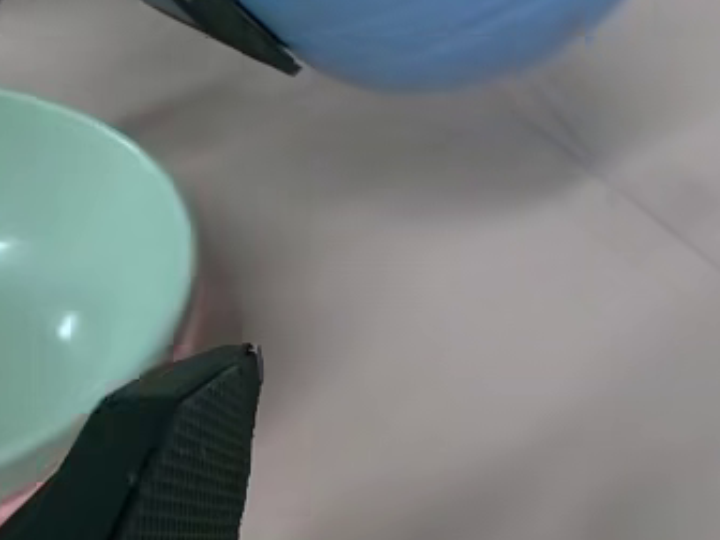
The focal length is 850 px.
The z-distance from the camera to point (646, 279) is 30.4 centimeters.
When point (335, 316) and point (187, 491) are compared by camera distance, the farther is point (335, 316).
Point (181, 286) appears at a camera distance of 21.0 centimeters.
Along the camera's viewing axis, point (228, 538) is 8.9 centimeters out.
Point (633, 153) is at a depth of 35.3 centimeters.
